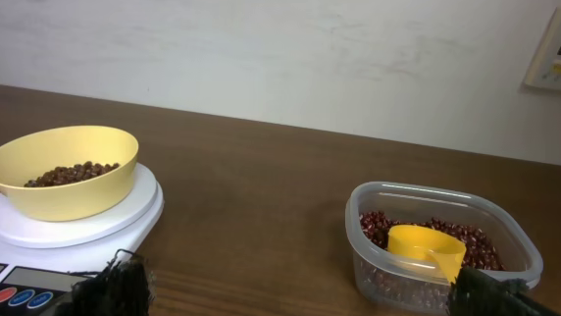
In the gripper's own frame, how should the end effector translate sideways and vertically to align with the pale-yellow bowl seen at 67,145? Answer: The alignment correction needed for the pale-yellow bowl seen at 67,145 in the gripper's own frame is 10.0 inches to the left and 2.1 inches down.
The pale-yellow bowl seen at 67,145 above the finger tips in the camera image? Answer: Yes.
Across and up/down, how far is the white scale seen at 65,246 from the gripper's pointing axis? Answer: In the tool frame, pointing the fingers straight at the white scale seen at 65,246 calls for a shift of 8.2 inches to the left and 4.2 inches down.
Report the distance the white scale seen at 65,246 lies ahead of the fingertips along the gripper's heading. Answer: 5.7 inches along the approach axis.
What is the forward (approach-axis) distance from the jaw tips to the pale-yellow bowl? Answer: Roughly 9.5 inches.
